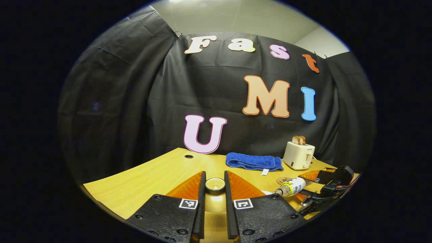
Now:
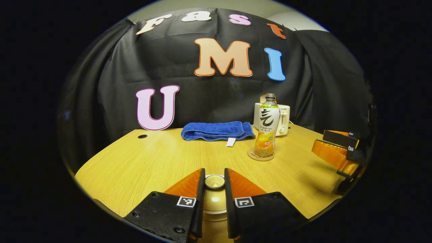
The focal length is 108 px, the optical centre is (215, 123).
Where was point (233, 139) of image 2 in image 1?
[267, 170]
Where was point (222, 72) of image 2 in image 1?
[265, 112]
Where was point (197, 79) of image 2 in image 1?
[244, 116]
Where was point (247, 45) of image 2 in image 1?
[288, 85]
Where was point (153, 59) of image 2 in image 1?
[205, 89]
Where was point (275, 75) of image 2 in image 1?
[307, 115]
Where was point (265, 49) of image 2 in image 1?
[302, 88]
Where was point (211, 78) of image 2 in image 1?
[255, 117]
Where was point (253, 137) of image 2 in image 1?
[282, 169]
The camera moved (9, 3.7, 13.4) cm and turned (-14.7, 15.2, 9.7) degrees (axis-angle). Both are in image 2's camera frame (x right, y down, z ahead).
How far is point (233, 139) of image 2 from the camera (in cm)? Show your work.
Same point in image 1: (267, 170)
Lens distortion: too large to triangulate
Depth by eye ≈ 45.4 cm
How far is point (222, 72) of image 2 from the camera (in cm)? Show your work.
Same point in image 1: (265, 112)
Lens distortion: too large to triangulate
Depth by eye ≈ 62.9 cm
